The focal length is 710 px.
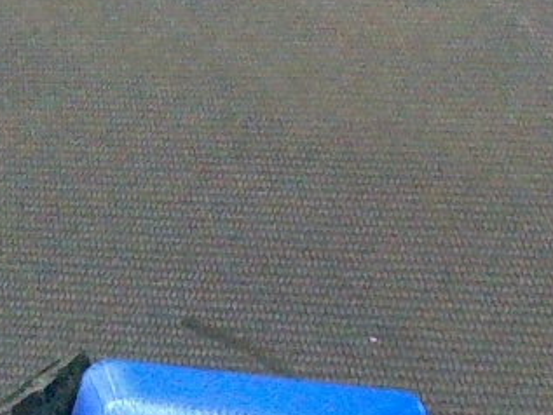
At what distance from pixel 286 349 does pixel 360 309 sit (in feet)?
0.07

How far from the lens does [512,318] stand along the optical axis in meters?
0.17

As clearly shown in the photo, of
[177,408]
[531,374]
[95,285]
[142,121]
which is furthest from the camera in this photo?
[142,121]

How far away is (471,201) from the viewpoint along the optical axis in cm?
18.6

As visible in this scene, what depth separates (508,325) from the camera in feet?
0.55

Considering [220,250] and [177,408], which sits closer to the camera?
[177,408]

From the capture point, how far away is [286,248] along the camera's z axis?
18.4cm

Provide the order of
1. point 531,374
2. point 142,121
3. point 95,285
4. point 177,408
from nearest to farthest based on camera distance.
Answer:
point 177,408
point 531,374
point 95,285
point 142,121

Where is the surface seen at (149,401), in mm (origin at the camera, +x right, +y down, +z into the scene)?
(-14, 22, 80)

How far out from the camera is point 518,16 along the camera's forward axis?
22.3 centimetres

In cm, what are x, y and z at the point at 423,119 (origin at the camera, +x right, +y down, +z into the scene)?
(4.3, -2.5, 20.3)

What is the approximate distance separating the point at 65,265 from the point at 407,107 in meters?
0.10

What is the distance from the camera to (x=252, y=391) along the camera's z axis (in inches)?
3.20

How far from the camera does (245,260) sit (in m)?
0.18

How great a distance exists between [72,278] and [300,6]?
0.12 metres

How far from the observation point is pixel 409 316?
17.0 cm

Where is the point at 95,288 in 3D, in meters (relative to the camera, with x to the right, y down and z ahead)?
(-0.046, 0.021, 0.183)

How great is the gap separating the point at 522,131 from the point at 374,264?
6.1 centimetres

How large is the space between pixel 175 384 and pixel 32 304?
112 millimetres

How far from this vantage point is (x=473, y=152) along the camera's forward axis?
0.640 feet

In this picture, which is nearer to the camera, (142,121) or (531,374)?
(531,374)

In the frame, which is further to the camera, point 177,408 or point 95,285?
point 95,285

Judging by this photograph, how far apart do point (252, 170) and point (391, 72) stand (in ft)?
0.18
